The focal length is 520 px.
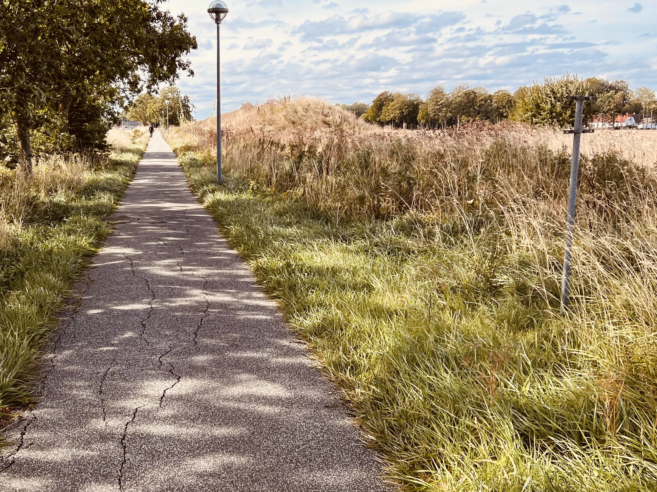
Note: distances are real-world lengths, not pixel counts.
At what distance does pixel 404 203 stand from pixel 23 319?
6060 mm

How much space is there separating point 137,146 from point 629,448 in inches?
1493

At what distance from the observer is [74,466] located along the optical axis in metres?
2.61

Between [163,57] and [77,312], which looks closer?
[77,312]

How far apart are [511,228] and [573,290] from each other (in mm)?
1356

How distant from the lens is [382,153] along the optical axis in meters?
12.1

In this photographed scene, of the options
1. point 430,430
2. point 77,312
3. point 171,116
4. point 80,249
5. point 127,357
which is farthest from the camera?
point 171,116

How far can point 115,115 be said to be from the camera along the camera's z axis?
17.5 metres

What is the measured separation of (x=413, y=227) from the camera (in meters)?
7.86

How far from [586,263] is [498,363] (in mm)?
1807

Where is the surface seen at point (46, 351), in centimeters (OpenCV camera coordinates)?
(-231, 87, 396)

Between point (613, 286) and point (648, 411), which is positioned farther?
point (613, 286)

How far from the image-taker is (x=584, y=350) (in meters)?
3.61

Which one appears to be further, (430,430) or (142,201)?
(142,201)

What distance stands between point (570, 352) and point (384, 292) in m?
1.78

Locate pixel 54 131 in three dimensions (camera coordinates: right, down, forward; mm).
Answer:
(-7879, -3308, 13882)

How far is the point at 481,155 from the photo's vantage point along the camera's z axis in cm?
1006

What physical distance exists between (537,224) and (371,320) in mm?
2048

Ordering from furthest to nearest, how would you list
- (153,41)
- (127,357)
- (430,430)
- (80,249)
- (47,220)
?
1. (153,41)
2. (47,220)
3. (80,249)
4. (127,357)
5. (430,430)

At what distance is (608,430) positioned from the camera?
2846 millimetres

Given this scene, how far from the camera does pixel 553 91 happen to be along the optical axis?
16133 mm

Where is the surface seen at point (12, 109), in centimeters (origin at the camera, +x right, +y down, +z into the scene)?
(-453, -196, 684)

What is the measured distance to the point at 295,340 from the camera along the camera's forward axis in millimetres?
4511
